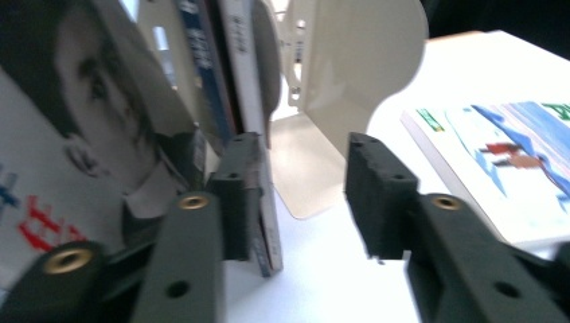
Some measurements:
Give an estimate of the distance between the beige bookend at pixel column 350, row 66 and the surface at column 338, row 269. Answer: 17.3 cm.
